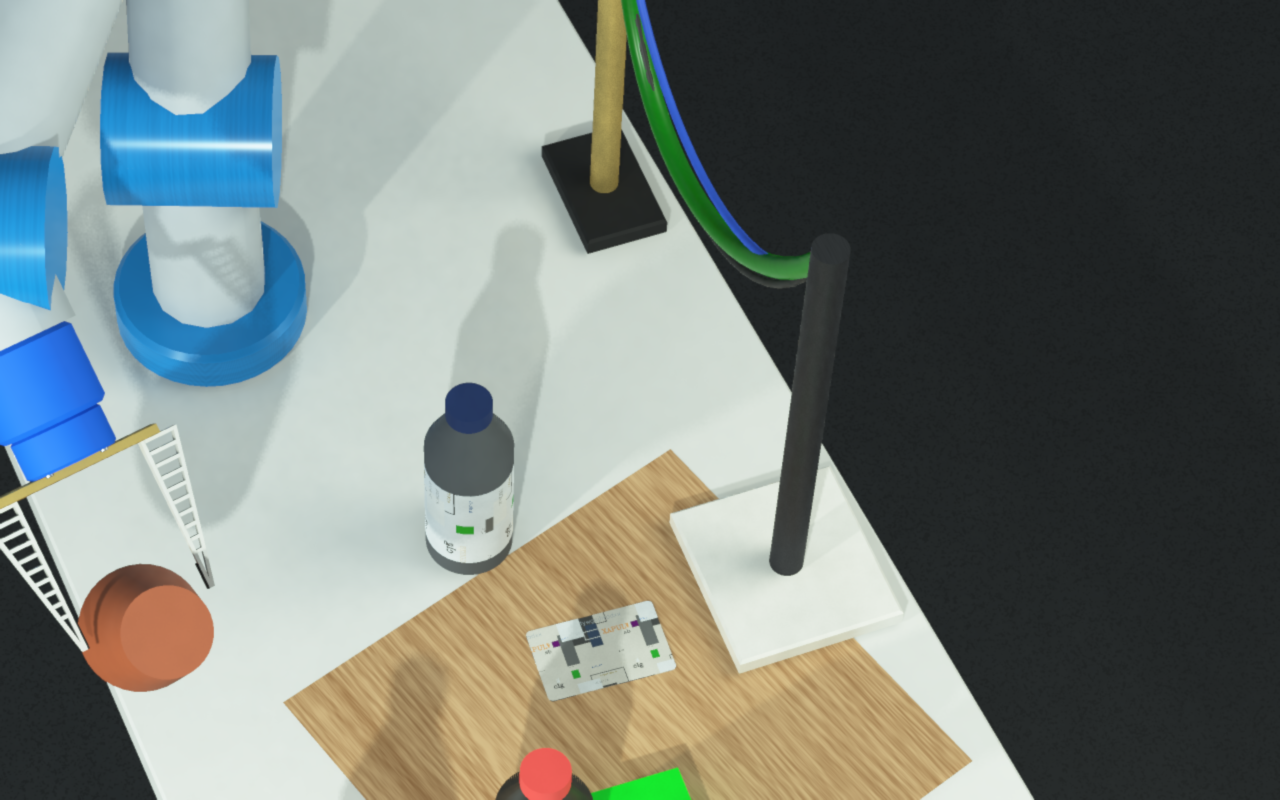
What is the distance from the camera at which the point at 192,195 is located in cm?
213.1

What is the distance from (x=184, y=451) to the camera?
224.7 cm

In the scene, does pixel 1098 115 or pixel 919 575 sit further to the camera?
pixel 1098 115

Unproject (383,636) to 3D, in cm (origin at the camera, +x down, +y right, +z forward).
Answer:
(15.3, -16.5, 217.1)

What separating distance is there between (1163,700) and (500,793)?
1.198 metres

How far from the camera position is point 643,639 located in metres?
2.176

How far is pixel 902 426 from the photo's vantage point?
10.508 ft

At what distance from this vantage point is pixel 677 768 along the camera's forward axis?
2.094 metres

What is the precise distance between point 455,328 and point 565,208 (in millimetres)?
131

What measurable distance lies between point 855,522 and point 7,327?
0.618 m

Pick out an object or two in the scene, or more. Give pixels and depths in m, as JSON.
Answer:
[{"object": "card", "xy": [600, 651], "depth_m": 2.170}, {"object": "bottle", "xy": [469, 483], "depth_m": 2.112}]

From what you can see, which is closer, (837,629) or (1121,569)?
(837,629)

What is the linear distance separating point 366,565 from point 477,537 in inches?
3.37

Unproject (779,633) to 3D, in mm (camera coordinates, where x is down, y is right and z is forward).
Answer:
(150, 90, 2166)

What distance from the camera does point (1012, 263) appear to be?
3.321m

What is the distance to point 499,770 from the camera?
2118mm

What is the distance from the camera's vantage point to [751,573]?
7.191ft
